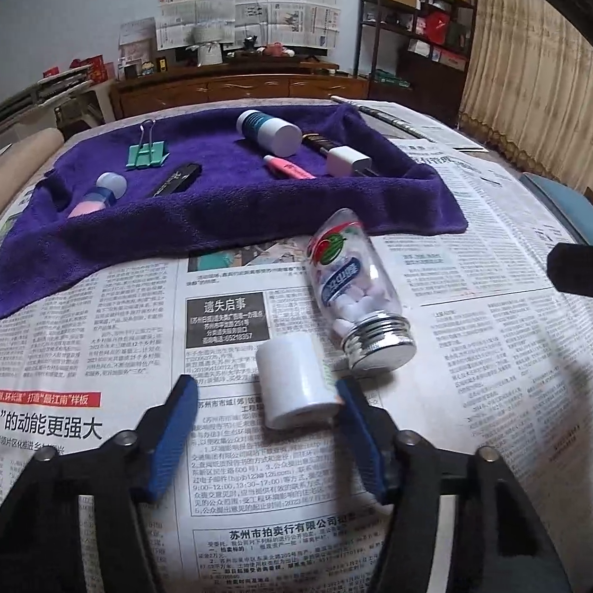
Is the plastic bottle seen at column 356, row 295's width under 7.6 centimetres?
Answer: yes
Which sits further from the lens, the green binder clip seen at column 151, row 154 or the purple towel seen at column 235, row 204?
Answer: the green binder clip
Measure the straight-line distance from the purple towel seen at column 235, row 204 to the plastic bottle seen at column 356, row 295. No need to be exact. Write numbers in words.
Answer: nine centimetres
